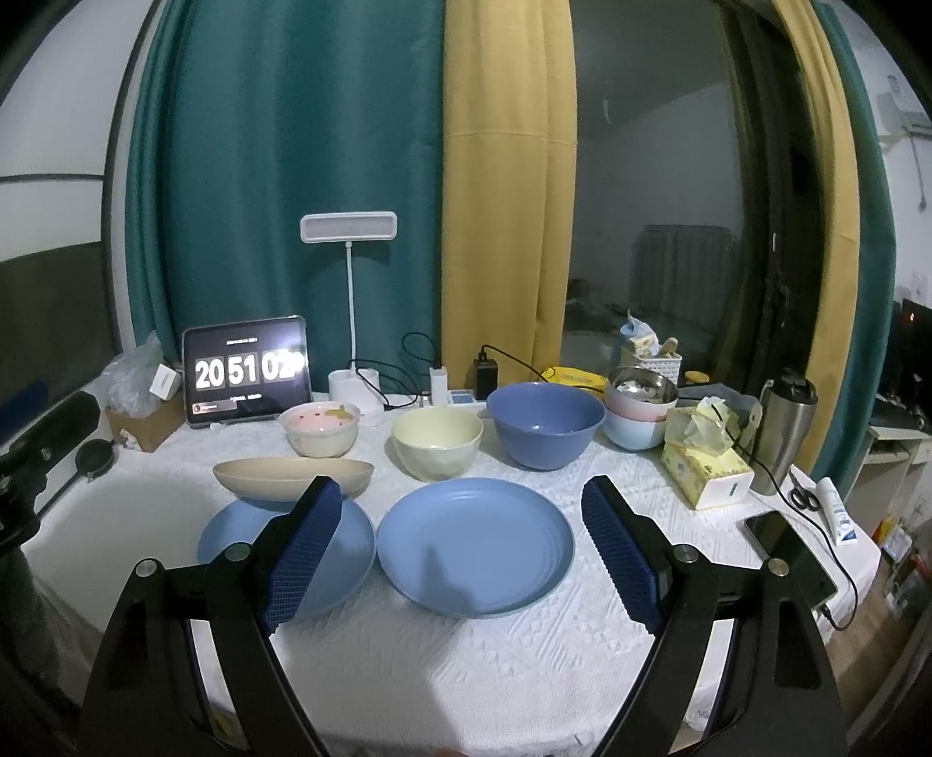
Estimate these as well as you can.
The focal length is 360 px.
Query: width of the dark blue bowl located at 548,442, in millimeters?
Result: 127 millimeters
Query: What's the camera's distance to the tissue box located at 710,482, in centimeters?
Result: 34.1 centimeters
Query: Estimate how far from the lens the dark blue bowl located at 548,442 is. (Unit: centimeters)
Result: 41.8 centimeters
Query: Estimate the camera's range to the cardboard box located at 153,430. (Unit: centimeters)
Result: 43.0 centimeters
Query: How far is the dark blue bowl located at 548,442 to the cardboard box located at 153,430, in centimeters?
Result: 61.6 centimeters
